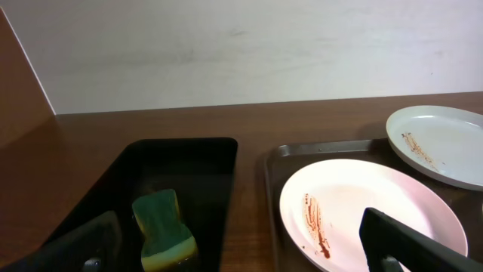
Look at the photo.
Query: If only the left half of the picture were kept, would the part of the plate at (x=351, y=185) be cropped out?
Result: Yes
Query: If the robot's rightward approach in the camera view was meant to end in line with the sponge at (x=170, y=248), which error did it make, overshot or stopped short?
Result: Overshot
